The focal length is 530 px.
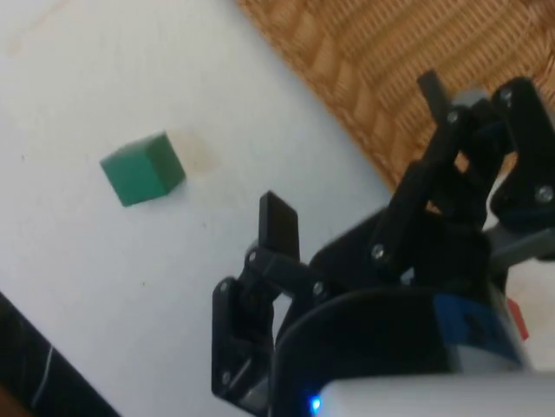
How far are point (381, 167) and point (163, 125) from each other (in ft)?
0.721

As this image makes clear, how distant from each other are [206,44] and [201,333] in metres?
0.328

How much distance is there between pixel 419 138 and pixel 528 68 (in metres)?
0.097

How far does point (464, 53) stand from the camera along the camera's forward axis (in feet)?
1.372

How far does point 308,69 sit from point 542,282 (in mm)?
307

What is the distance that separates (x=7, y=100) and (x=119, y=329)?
288 mm

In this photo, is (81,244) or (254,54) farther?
(81,244)

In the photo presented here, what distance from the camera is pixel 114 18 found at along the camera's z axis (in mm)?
475

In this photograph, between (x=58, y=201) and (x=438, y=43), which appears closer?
(x=438, y=43)

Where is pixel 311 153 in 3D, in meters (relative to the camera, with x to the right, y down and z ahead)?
(0.030, -0.061, 0.494)

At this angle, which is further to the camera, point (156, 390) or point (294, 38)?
point (156, 390)

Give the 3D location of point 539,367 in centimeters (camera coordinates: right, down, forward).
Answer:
(26.9, 15.4, 55.0)

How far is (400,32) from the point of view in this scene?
0.420 metres

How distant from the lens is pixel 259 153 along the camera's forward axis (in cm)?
50.4

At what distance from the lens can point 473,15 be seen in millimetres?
406

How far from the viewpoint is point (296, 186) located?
1.680 feet

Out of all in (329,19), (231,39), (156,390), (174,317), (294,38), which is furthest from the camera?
(156,390)

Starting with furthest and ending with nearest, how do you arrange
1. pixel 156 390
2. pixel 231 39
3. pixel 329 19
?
1. pixel 156 390
2. pixel 231 39
3. pixel 329 19

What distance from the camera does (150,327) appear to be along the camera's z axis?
0.634 meters

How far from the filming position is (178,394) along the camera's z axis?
676mm

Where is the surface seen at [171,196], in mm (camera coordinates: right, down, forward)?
(-112, -22, 546)

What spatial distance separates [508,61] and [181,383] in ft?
1.680

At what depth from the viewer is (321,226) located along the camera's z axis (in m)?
0.527
